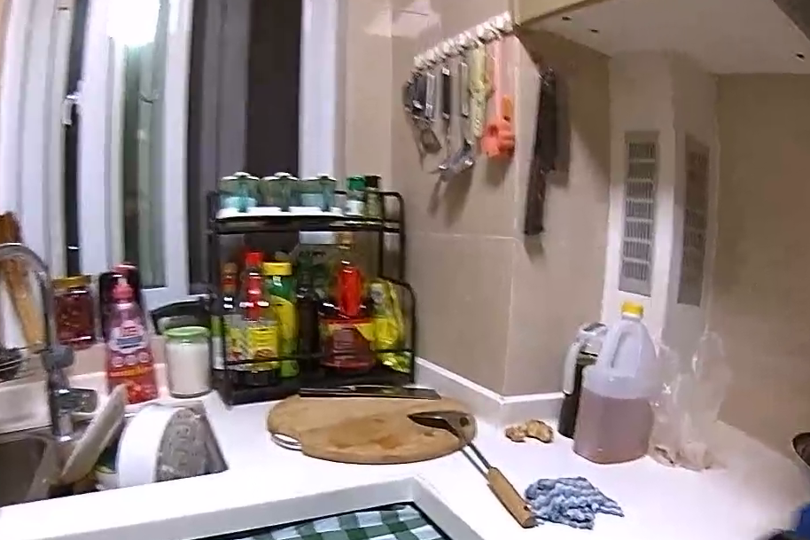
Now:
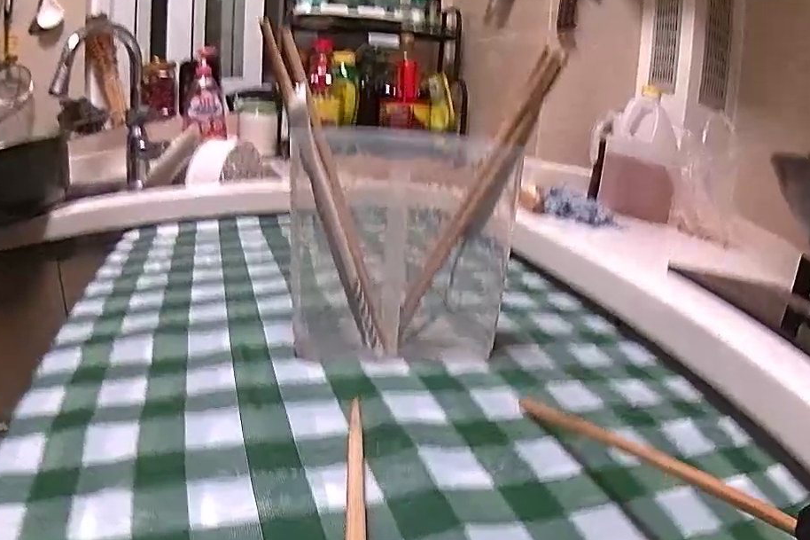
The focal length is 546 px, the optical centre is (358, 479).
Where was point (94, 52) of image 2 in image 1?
[3, 269]
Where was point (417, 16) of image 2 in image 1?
[355, 207]
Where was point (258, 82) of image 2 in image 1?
[184, 293]
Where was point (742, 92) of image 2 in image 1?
[717, 279]
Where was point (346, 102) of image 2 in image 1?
[284, 325]
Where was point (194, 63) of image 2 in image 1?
[113, 277]
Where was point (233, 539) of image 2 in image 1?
out of view
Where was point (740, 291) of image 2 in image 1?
out of view
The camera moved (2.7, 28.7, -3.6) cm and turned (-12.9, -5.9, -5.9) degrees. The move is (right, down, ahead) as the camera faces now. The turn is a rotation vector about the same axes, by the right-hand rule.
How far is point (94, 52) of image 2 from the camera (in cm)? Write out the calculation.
Match in image 1: (3, 269)
Lens distortion: too large to triangulate
Depth by eye ≈ 87.0 cm
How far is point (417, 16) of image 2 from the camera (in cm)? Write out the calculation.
Match in image 1: (355, 207)
Lens distortion: too large to triangulate
Depth by eye ≈ 90.7 cm
